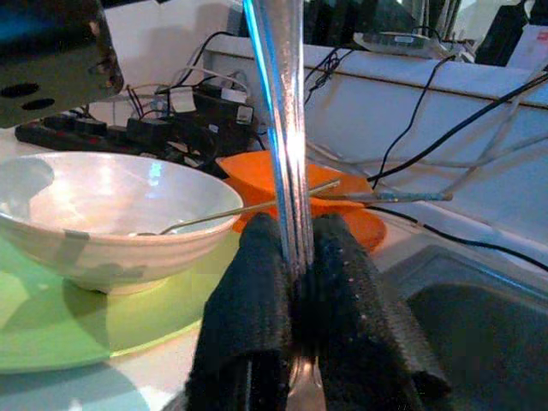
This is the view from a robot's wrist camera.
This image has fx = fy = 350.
Looking at this photo, what's the depth of the slim metal utensil at x=286, y=128, in millimetres? Return JSON.
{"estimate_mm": 74}
Looking at this photo, what's the depth of the orange dish at x=342, y=205, in millimetres? Return JSON.
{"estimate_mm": 340}
Looking at this photo, what's the depth of the white bowl at x=112, y=214, in millimetres? Return JSON.
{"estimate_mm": 261}
Looking at this photo, what's the depth of the spot at x=315, y=300, in millimetres? Return JSON.
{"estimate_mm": 73}
Looking at this photo, what's the depth of the spot at x=153, y=393, in millimetres? Return JSON.
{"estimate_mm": 170}
Looking at this photo, what's the depth of the spot at x=449, y=287, in millimetres? Return JSON.
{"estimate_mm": 365}
